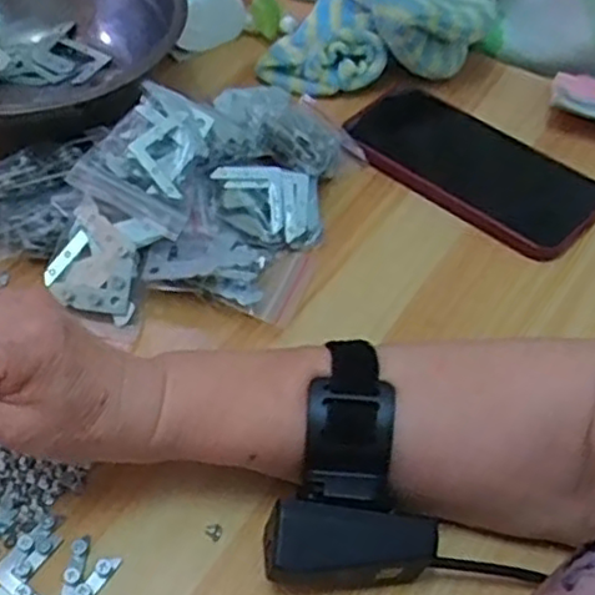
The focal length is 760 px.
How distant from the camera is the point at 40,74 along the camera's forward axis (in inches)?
22.59

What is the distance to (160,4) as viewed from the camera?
0.567 meters

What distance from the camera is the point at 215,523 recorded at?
0.350 meters

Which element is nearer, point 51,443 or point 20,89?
point 51,443

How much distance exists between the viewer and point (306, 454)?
12.87 inches

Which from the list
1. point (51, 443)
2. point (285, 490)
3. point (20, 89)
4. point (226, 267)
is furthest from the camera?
point (20, 89)

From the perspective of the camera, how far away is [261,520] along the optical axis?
0.350 m

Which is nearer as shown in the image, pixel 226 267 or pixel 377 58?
pixel 226 267

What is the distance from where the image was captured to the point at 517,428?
12.83 inches

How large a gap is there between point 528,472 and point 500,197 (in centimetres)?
25.5

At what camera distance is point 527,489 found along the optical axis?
336 mm

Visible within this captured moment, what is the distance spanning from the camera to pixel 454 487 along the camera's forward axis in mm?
340

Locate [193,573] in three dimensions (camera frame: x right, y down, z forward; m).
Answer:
(-0.047, 0.126, 0.336)

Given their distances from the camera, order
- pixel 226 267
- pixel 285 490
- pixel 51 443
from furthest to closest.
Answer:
1. pixel 226 267
2. pixel 285 490
3. pixel 51 443

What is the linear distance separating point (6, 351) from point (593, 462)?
0.241 m

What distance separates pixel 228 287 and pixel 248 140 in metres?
0.106

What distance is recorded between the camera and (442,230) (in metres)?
0.498

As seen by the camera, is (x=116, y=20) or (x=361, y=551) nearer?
(x=361, y=551)

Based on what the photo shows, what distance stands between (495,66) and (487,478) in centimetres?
37.6

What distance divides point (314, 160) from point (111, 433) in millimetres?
244

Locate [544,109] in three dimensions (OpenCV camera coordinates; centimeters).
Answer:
(16.4, -12.5, 56.1)

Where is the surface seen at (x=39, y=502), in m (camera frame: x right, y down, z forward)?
(-0.125, 0.099, 0.349)

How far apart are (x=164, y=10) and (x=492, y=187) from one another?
263 mm
